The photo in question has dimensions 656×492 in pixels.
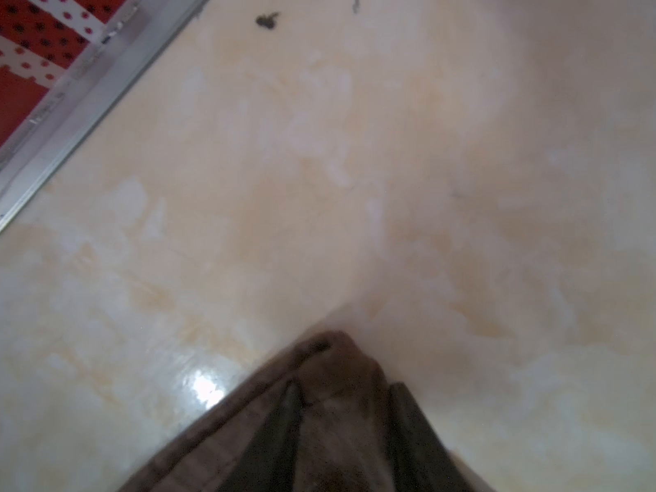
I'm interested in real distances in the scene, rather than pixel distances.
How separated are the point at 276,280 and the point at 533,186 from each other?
0.292ft

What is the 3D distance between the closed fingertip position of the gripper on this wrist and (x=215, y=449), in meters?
0.048

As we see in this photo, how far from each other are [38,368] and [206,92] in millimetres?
114

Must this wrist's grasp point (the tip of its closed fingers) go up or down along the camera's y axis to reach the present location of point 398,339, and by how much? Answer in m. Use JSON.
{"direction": "up", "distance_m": 0.020}

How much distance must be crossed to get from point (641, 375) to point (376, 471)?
0.301 ft

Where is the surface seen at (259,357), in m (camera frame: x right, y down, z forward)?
(-0.024, 0.037, 0.098)

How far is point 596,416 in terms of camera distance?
0.287 ft

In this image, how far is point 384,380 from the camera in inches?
3.64

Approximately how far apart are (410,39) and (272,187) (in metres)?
0.063

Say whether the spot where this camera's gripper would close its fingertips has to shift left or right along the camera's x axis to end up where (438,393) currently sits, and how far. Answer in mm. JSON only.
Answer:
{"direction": "right", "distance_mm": 33}

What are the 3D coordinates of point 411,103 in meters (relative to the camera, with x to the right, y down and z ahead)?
(0.027, -0.043, 0.087)

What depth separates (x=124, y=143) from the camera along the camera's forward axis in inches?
3.91

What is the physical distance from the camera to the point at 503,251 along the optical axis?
87mm

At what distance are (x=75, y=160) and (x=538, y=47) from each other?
0.159 meters

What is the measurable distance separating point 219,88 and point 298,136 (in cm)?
3.1

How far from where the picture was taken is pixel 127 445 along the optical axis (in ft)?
0.351

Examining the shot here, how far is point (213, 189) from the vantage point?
9.6 cm

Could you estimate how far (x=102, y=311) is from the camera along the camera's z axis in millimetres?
104

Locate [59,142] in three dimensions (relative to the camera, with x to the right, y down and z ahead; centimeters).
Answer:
(-9.5, -3.4, 10.3)

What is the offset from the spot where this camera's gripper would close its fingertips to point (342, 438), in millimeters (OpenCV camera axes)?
(0, 11, -3)

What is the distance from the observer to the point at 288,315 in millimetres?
96

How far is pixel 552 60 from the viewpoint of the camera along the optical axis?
82 mm
